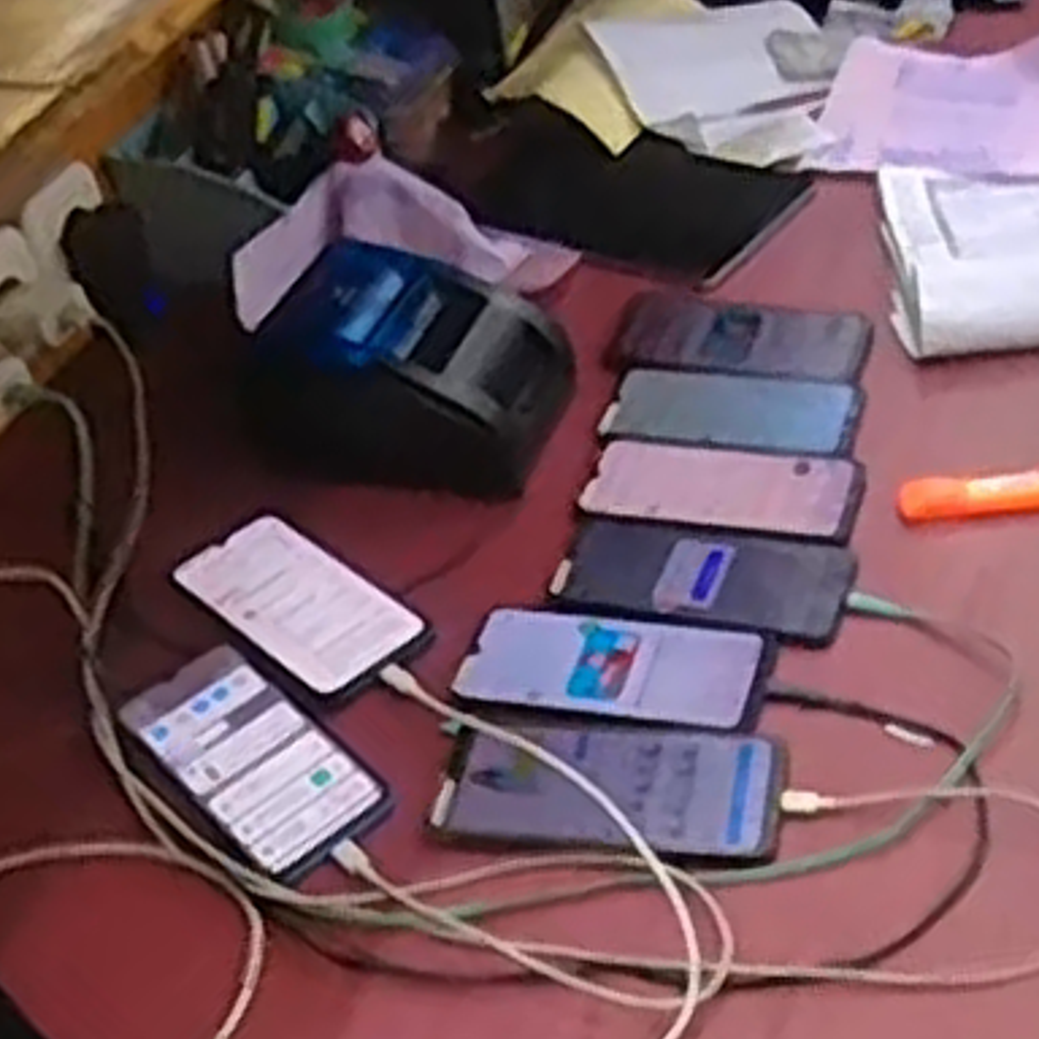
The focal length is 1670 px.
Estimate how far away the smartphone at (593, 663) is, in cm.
89.0
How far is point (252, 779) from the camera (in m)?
0.86
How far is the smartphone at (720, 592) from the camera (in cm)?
94.0
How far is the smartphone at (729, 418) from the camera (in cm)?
106.3
